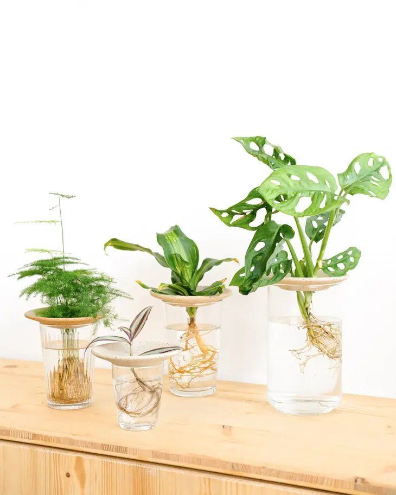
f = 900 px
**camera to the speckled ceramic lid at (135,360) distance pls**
It's 112.9 centimetres away.

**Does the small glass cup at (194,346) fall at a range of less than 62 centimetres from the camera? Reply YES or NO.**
NO

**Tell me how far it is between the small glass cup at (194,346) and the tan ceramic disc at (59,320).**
Roughly 19.7 centimetres.

